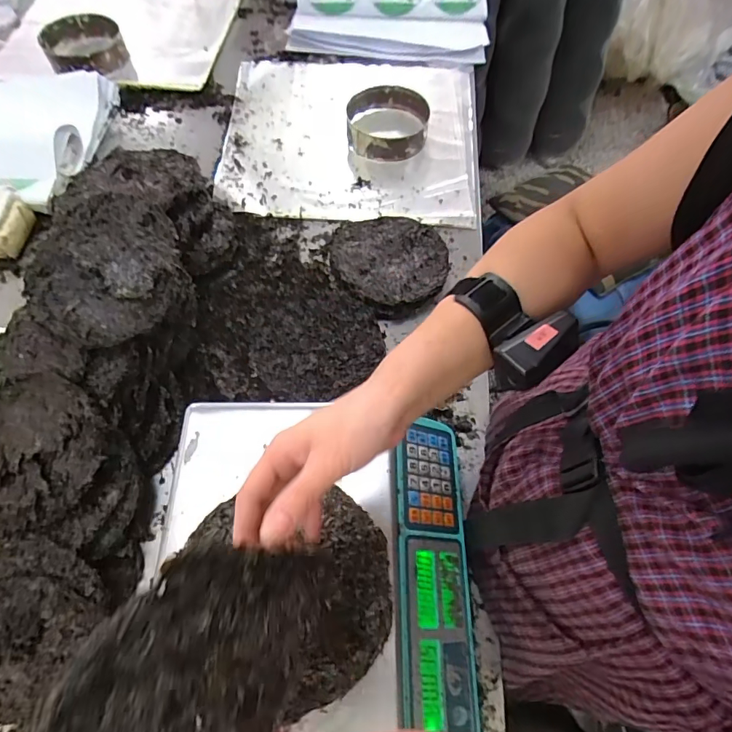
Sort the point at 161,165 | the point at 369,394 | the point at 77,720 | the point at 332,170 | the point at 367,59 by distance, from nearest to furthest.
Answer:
the point at 77,720 → the point at 369,394 → the point at 161,165 → the point at 332,170 → the point at 367,59

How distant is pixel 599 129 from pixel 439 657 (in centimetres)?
250.8

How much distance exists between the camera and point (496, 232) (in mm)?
1240

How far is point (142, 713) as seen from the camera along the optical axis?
0.663 ft

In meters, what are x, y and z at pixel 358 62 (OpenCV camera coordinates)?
(-0.019, -0.741, 1.114)

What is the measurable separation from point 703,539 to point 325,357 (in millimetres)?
541

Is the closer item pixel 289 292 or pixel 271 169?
pixel 289 292

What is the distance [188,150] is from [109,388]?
0.591 meters

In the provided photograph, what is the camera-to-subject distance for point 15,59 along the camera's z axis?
1.049 meters

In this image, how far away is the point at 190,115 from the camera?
1.004 meters

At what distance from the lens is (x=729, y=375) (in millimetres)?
220

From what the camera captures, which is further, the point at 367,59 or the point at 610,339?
the point at 367,59

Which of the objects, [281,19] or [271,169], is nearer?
[271,169]

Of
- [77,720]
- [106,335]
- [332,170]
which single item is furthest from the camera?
[332,170]

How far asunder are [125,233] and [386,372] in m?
0.484

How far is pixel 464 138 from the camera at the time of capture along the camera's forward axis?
39.64 inches

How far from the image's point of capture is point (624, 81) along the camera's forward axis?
7.302 feet

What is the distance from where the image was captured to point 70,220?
680 mm

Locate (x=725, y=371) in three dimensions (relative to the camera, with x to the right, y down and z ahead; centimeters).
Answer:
(17.5, 0.3, 22.2)

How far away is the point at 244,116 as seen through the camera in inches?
38.95

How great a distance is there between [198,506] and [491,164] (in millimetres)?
1966

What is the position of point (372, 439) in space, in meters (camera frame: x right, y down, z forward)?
(0.004, 0.047, 0.294)

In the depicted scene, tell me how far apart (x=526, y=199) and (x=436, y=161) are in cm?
35.9
